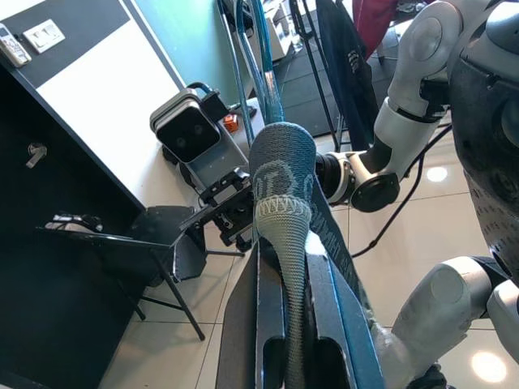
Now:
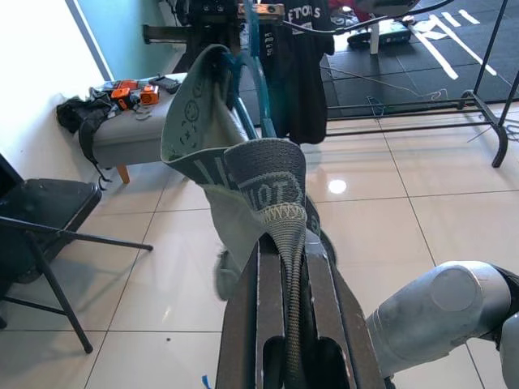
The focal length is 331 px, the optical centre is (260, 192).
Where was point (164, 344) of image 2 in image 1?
hidden
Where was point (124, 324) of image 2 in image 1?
hidden
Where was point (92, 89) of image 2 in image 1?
hidden
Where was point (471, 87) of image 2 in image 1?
out of view
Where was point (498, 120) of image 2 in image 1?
out of view
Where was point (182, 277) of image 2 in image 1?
hidden
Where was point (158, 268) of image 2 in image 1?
hidden
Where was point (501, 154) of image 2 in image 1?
out of view
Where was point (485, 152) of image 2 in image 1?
out of view
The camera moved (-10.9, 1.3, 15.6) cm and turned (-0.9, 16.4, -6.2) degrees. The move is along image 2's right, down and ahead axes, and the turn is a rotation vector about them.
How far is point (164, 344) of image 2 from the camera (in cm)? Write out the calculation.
Match in image 1: hidden, so can't triangulate
Depth ≈ 103.0 cm
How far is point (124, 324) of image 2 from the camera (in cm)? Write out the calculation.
Match in image 1: hidden, so can't triangulate
Depth ≈ 108.6 cm
